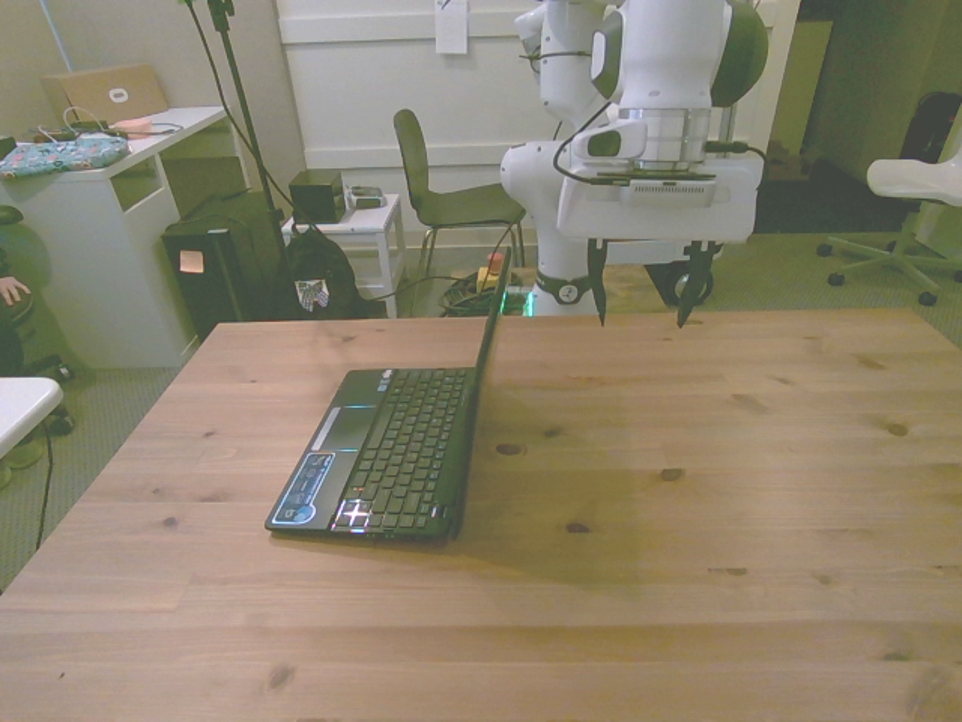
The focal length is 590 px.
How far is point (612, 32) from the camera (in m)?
0.577
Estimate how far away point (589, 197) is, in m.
0.603
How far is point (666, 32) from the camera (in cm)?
51.6
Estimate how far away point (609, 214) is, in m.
0.607
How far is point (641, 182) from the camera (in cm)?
59.4
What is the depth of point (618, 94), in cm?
61.6
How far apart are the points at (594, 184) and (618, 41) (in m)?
0.135
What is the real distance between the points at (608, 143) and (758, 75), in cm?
20.1
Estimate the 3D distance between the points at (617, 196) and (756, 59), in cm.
20.0
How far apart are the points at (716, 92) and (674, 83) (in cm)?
12.3
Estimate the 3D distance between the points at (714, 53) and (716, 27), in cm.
2.0
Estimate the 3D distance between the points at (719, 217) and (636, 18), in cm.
20.2
